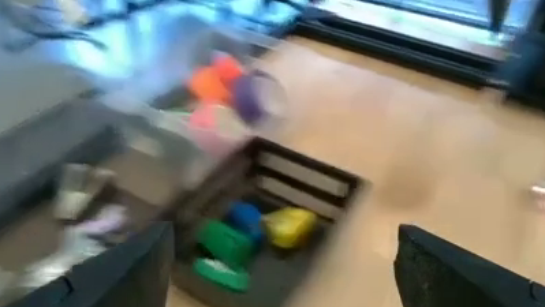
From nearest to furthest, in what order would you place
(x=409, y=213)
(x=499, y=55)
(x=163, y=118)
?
(x=163, y=118), (x=409, y=213), (x=499, y=55)

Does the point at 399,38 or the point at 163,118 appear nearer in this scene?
the point at 163,118

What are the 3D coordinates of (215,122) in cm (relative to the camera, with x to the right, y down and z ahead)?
(-5.6, -3.0, 42.7)

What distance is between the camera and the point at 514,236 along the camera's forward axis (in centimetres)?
41.2

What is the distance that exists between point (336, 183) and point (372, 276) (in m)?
0.081

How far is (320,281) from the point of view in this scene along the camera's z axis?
1.153 ft

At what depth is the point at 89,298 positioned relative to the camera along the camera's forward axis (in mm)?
64

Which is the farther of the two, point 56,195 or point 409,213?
point 409,213

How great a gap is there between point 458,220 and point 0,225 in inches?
15.92

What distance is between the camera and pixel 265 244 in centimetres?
37.3

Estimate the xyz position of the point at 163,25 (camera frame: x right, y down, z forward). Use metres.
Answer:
(-0.720, -0.840, 2.870)

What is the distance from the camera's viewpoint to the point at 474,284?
0.076 metres

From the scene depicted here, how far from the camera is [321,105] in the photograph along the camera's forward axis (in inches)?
22.25

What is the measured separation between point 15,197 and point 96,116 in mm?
96

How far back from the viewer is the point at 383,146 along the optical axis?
506 mm

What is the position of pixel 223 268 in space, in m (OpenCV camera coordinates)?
(-0.038, 0.088, 0.334)

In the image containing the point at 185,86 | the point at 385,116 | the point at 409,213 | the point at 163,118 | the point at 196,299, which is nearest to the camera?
the point at 196,299

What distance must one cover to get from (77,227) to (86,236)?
2.3cm

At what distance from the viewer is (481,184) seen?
0.468m

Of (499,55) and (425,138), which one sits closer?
(425,138)

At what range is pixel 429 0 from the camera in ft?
10.267

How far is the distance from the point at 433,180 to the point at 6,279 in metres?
0.399

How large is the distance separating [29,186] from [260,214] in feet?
0.650
